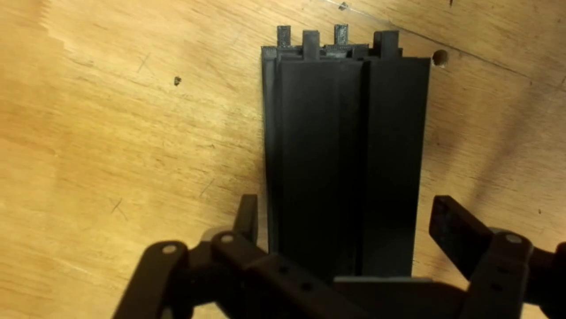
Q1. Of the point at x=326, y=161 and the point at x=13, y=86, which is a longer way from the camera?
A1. The point at x=13, y=86.

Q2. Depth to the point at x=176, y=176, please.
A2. 0.223 metres.

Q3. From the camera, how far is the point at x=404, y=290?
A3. 0.092 metres.

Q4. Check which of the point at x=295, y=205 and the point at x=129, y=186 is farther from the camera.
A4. The point at x=129, y=186.

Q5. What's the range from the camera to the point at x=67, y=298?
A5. 0.249 metres.

